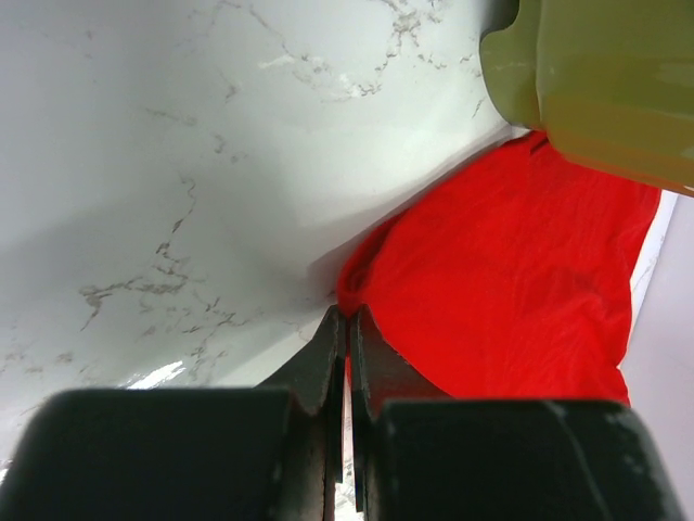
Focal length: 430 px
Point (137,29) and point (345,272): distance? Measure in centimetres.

approx. 9 cm

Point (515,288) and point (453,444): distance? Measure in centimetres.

approx. 23 cm

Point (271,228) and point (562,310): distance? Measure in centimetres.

approx. 25 cm

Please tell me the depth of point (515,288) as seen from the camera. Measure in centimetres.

approx. 25 cm

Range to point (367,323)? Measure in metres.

approx. 0.12 m

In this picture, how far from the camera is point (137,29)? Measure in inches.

approx. 3 in

